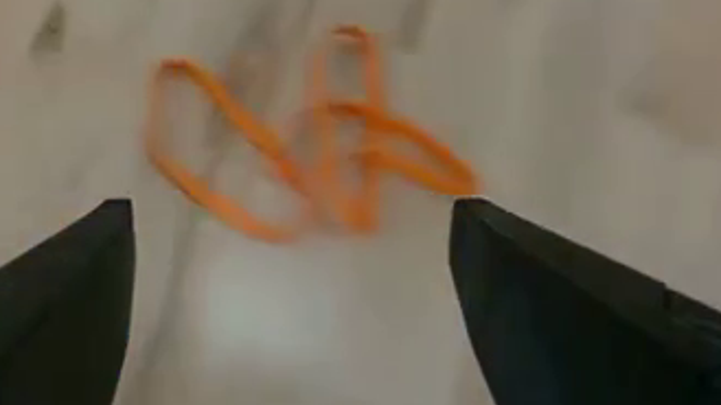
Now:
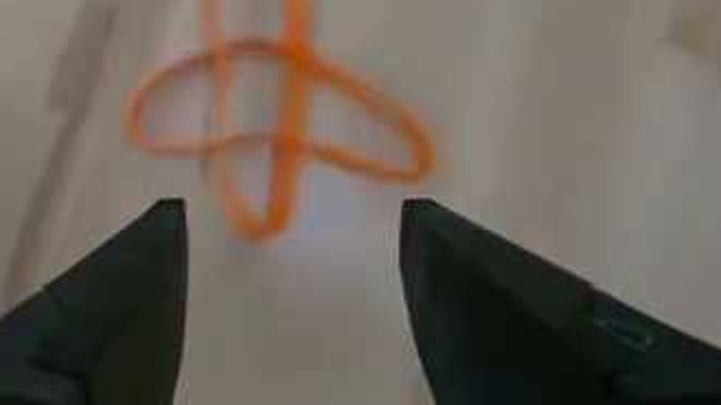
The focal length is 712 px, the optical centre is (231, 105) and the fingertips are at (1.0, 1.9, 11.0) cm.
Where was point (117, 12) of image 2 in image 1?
[245, 76]
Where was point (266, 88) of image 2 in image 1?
[355, 136]
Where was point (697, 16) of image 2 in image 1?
[648, 91]
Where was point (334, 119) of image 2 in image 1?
[403, 157]
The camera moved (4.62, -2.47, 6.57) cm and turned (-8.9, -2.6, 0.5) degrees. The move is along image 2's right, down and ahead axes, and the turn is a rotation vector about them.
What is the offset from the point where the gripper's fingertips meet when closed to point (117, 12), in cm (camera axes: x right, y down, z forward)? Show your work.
Match in image 1: (245, 76)
Lens distortion: small
Corrected for the turn = (245, 76) rotated by (8.9, 2.6, -0.5) degrees = (277, -37)
Disparity in x = 277 − 117 = 160 px
Pixels from centre = 277 − 231 = 46 px
Depth = (focal length × move right − pixels from centre × move ahead) / disparity = (712 × 4.62 − 46 × 6.57) / 160 = (3289.44 − 302.22) / 160 = 2987.22 / 160 = 18.7 cm
Right of the camera = (x − centre x) × depth / focal length = (117 − 231) × 18.7 / 712 = -3.0 cm
Down from the camera = (y − centre y) × depth / focal length = (12 − 105) × 18.7 / 712 = -2.4 cm
From the fingertips = (right, down, depth) − fingertips = (-3.0, -2.4, 18.7) − (1.0, 1.9, 11.0) = (-4.0, -4.3, 7.7) cm
If I closed now, would that point be between the fingertips? no
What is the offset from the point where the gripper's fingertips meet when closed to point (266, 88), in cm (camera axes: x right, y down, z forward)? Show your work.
Match in image 1: (355, 136)
Lens distortion: small
Corrected for the turn = (355, 136) rotated by (8.9, 2.6, -0.5) degrees = (389, 24)
Disparity in x = 389 − 266 = 123 px
Pixels from centre = 389 − 231 = 158 px
Depth = (focal length × move right − pixels from centre × move ahead) / disparity = (712 × 4.62 − 158 × 6.57) / 123 = (3289.44 − 1038.06) / 123 = 2251.38 / 123 = 18.3 cm
Right of the camera = (x − centre x) × depth / focal length = (266 − 231) × 18.3 / 712 = 0.9 cm
Down from the camera = (y − centre y) × depth / focal length = (88 − 105) × 18.3 / 712 = -0.4 cm
From the fingertips = (right, down, depth) − fingertips = (0.9, -0.4, 18.3) − (1.0, 1.9, 11.0) = (-0.1, -2.3, 7.3) cm
If I closed now, would that point be between the fingertips? no
